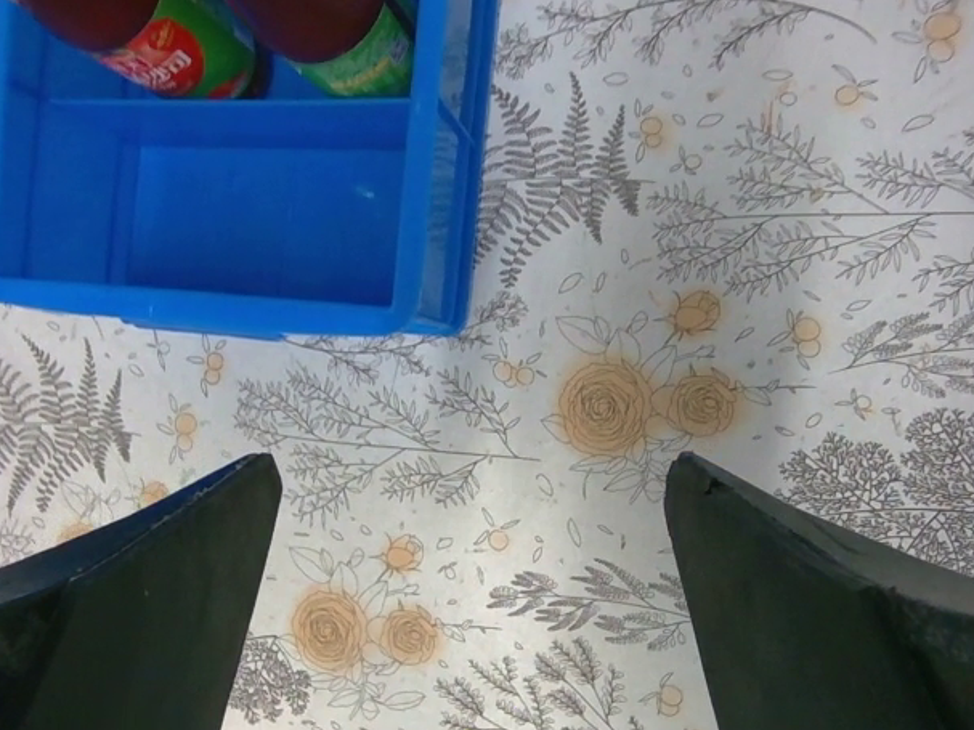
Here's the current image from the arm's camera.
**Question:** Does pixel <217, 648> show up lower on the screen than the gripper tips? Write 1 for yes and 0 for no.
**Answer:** 1.

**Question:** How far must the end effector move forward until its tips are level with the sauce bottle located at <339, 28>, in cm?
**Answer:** About 15.9 centimetres.

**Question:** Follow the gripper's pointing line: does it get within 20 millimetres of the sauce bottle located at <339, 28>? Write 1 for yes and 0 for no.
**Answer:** 0

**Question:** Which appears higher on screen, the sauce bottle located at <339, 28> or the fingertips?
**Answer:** The sauce bottle located at <339, 28>.

